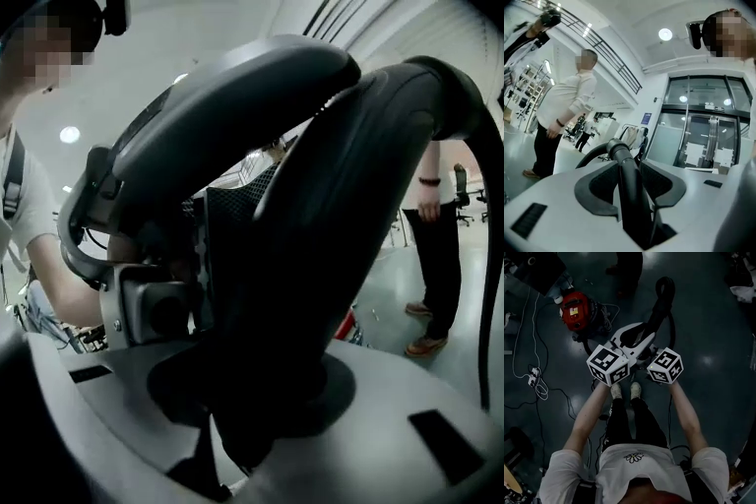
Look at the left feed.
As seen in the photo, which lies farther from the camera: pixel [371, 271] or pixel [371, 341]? Pixel [371, 271].
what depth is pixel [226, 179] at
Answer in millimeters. 5927 millimeters.
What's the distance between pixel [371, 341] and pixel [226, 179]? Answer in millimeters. 6632 millimeters.
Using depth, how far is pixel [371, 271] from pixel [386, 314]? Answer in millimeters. 795 millimeters.
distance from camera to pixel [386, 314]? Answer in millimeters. 833 millimeters.
